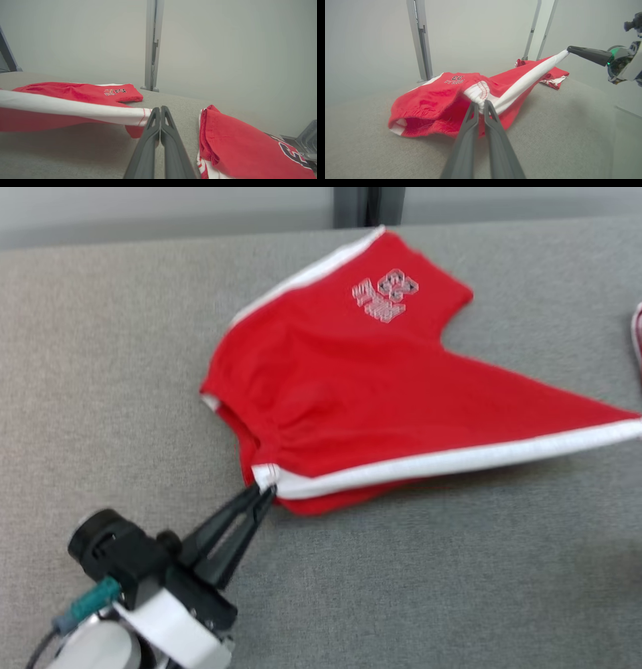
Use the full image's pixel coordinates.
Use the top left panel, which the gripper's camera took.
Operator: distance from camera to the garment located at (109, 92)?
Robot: 14 in
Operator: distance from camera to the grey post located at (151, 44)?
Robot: 24 in
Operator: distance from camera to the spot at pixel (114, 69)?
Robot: 28 in
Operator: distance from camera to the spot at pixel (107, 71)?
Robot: 29 in
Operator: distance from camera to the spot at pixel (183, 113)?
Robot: 13 in
